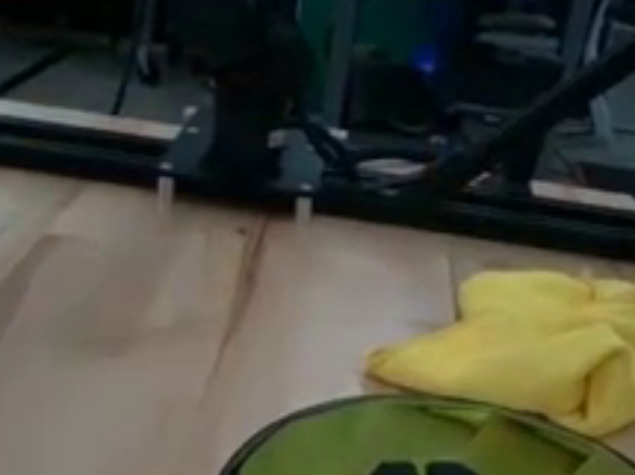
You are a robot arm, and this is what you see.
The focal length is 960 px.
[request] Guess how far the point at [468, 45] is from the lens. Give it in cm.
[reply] Around 301 cm.
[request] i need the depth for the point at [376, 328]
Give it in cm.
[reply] Around 59 cm.
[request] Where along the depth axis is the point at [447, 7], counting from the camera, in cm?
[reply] Around 300 cm.
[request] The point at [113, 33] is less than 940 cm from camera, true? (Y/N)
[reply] Y.
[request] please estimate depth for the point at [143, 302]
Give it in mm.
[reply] Around 584 mm.
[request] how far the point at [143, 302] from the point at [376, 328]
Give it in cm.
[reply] Around 14 cm.
